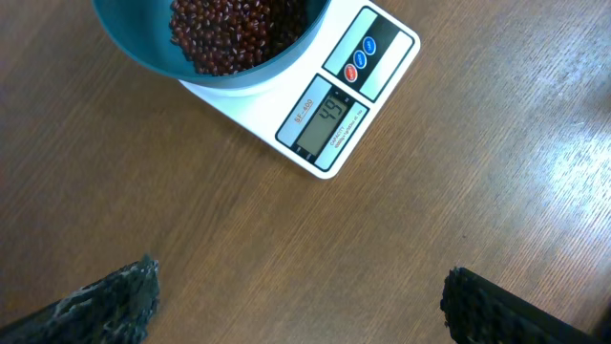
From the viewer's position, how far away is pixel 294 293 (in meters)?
0.28

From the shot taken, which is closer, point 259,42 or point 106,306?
point 106,306

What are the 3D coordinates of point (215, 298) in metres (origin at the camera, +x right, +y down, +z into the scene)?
(-0.083, 0.115, 0.283)

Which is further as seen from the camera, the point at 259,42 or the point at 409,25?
the point at 409,25

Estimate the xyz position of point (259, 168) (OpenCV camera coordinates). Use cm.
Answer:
(-4.4, -0.4, 28.9)

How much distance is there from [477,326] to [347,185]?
20.1 cm

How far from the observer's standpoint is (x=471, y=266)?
26.8cm

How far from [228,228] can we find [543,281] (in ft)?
0.92

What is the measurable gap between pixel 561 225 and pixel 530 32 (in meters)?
0.17

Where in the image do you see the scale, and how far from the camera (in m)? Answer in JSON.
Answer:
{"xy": [329, 110], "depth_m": 0.269}

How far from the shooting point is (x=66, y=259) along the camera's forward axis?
0.30 m

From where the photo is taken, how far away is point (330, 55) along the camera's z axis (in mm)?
269

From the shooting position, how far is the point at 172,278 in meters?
0.29

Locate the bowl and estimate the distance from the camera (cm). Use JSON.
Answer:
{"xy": [154, 52], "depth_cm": 23.4}

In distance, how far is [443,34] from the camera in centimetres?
28.5

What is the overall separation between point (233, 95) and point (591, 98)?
0.31 meters

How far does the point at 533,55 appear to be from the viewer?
27.7 cm

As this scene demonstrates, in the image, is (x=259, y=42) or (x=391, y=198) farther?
(x=391, y=198)

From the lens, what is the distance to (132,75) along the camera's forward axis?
12.08 inches
